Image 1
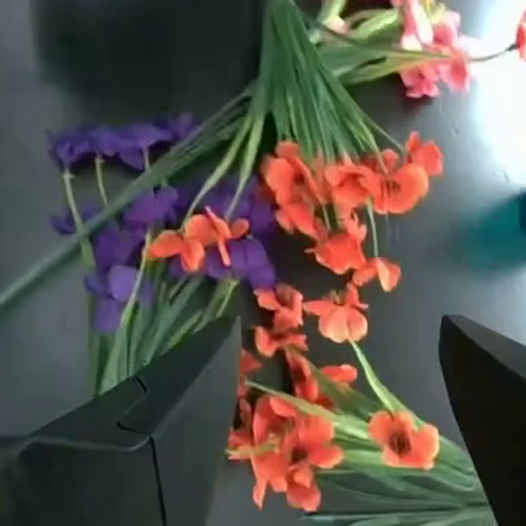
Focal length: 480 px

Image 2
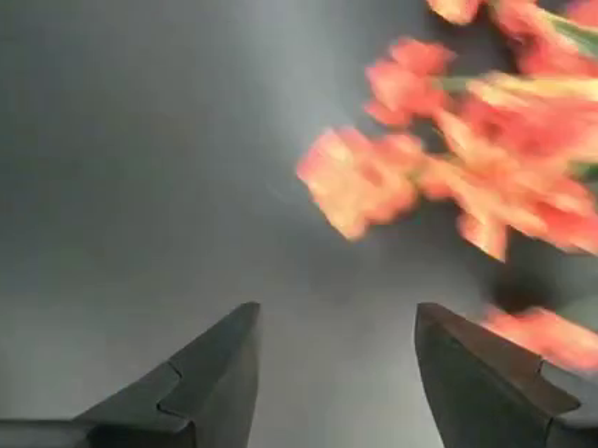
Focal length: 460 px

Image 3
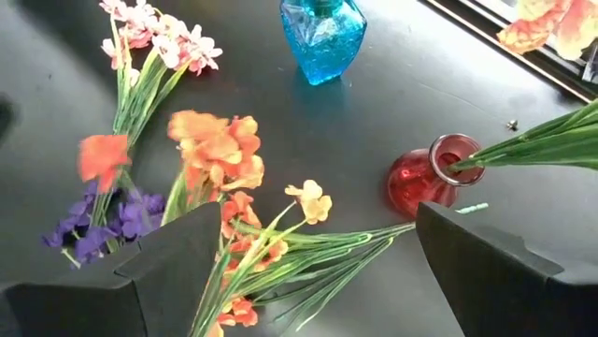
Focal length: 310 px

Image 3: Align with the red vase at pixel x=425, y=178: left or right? right
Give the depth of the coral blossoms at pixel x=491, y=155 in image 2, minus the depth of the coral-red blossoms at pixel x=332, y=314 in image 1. -8.8 cm
